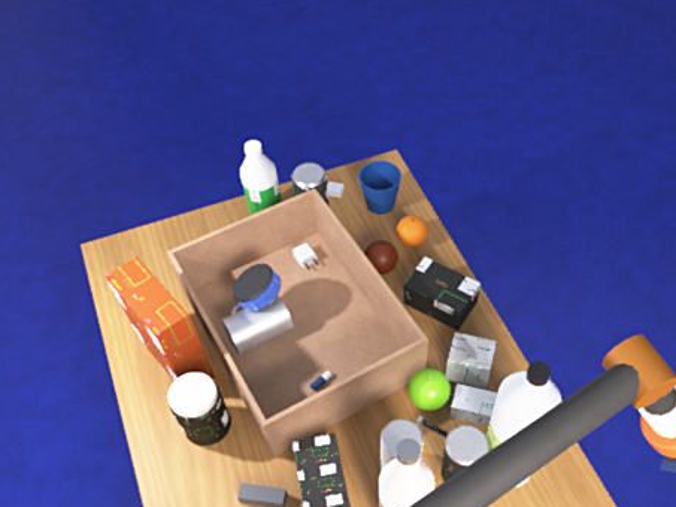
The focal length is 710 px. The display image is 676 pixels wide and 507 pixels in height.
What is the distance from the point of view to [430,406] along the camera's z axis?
1.168 m

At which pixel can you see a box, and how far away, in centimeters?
[323,488], 106.8 centimeters

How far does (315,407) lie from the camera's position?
112.4cm

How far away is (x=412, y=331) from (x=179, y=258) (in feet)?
1.481

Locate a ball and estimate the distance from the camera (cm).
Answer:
[382, 255], 134.9 cm

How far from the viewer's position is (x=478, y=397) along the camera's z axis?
1173mm

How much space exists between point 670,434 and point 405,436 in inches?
15.05

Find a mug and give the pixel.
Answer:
[257, 325]

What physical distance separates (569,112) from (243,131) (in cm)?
122.0

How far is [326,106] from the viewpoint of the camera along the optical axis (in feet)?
9.109

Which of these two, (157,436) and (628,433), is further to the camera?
(628,433)

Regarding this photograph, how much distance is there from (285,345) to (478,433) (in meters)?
0.415

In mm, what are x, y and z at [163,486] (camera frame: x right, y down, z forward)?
(-284, 381, 1154)

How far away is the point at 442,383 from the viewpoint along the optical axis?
116.9 centimetres

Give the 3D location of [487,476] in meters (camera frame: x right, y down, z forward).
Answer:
(0.146, 0.219, 0.676)

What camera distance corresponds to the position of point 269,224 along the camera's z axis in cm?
138.2

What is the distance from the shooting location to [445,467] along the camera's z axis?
107.6cm

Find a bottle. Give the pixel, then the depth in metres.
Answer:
[258,179], 1.371 metres

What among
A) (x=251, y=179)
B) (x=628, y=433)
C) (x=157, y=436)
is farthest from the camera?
(x=628, y=433)

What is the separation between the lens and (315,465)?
1092 millimetres
